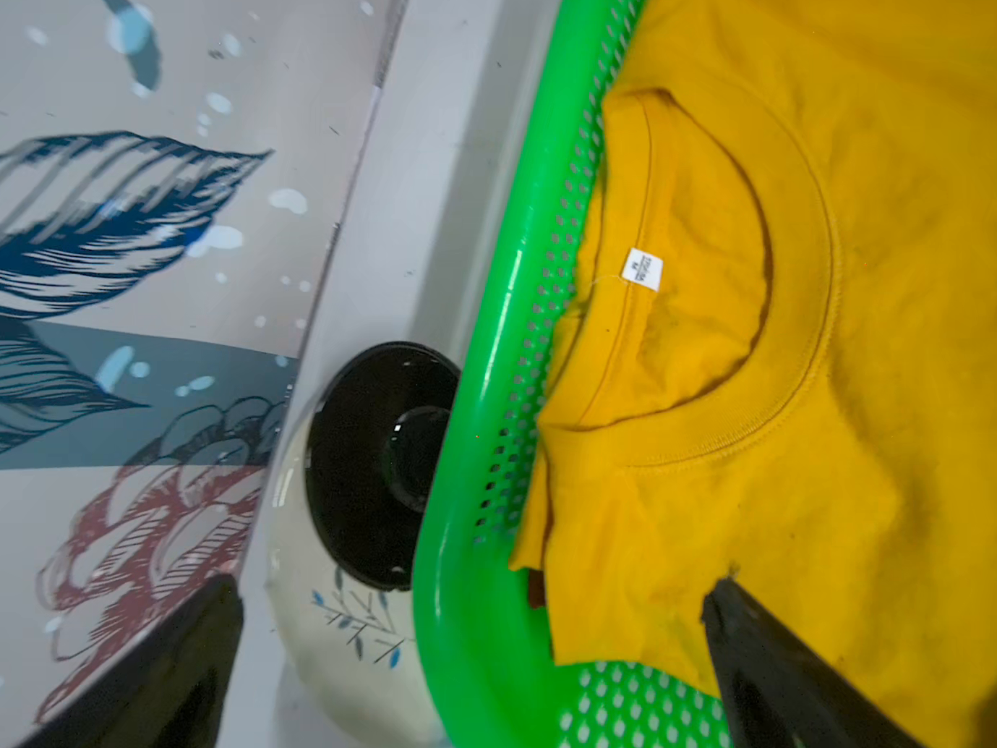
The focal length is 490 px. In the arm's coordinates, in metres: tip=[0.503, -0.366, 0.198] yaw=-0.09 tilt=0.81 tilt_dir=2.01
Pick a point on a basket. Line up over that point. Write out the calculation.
Basket: pixel (437, 613)
Going straight down, the gripper lands at: (611, 516)
Offset right in the image: about -0.063 m
Offset up in the image: about -0.034 m
Image right, in the arm's axes = (cos(yaw), sin(yaw)) = (cos(-0.09), sin(-0.09)) = (0.996, -0.090)
Image up, in the arm's axes = (-sin(yaw), cos(yaw)) = (0.090, 0.996)
Move = offset right * image right + offset up * image up = -0.063 * (0.996, -0.090) + (-0.034) * (0.090, 0.996) = (-0.066, -0.028) m
Target = tip + move = (0.503, -0.366) + (-0.066, -0.028) = (0.437, -0.394) m
Length of the move = sqrt((-0.066)^2 + (-0.028)^2) = 0.072 m
Lined up to begin with (within 0.02 m)? 0.072 >= 0.02, so no
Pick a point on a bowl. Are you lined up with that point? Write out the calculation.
Bowl: pixel (377, 462)
Going straight down, the gripper lands at: (611, 516)
Offset right in the image: about -0.141 m
Offset up in the image: about 0.015 m
Image right, in the arm's axes = (cos(yaw), sin(yaw)) = (cos(-0.09), sin(-0.09)) = (0.996, -0.090)
Image up, in the arm's axes = (-sin(yaw), cos(yaw)) = (0.090, 0.996)
Move = offset right * image right + offset up * image up = -0.141 * (0.996, -0.090) + 0.015 * (0.090, 0.996) = (-0.139, 0.028) m
Target = tip + move = (0.503, -0.366) + (-0.139, 0.028) = (0.364, -0.338) m
Length of the move = sqrt((-0.139)^2 + 0.028^2) = 0.142 m
Lined up (within 0.02 m)? 0.142 >= 0.02, so no
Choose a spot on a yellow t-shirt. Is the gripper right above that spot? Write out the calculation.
Yellow t-shirt: pixel (880, 273)
Going straight down, the gripper lands at: (611, 516)
Offset right in the image: about 0.100 m
Offset up in the image: about 0.085 m
Image right, in the arm's axes = (cos(yaw), sin(yaw)) = (cos(-0.09), sin(-0.09)) = (0.996, -0.090)
Image up, in the arm's axes = (-sin(yaw), cos(yaw)) = (0.090, 0.996)
Move = offset right * image right + offset up * image up = 0.100 * (0.996, -0.090) + 0.085 * (0.090, 0.996) = (0.107, 0.076) m
Target = tip + move = (0.503, -0.366) + (0.107, 0.076) = (0.610, -0.290) m
Length of the move = sqrt(0.107^2 + 0.076^2) = 0.131 m
Lined up (within 0.02 m)? 0.131 >= 0.02, so no
